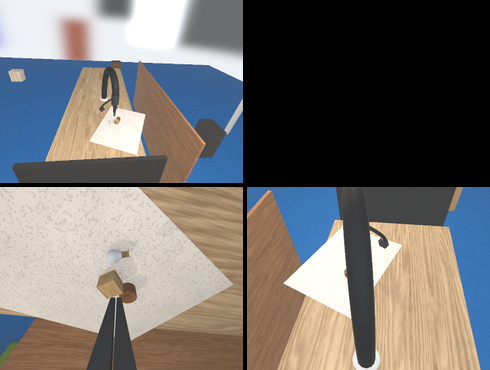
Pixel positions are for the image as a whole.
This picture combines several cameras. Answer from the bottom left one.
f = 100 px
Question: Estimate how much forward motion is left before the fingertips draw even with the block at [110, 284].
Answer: Around 3.5 cm.

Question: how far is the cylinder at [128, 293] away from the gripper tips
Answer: Around 5.9 cm.

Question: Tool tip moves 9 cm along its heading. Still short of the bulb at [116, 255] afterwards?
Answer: No.

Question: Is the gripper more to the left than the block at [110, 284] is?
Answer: No.

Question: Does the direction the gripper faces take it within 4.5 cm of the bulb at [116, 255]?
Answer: Yes.

